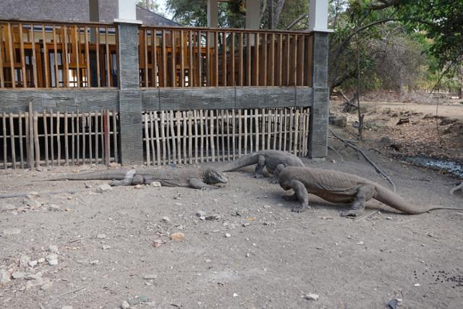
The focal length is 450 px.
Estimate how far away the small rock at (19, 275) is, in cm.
421.1
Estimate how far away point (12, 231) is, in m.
5.223
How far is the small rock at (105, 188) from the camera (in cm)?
735.4
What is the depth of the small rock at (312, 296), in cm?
404.7
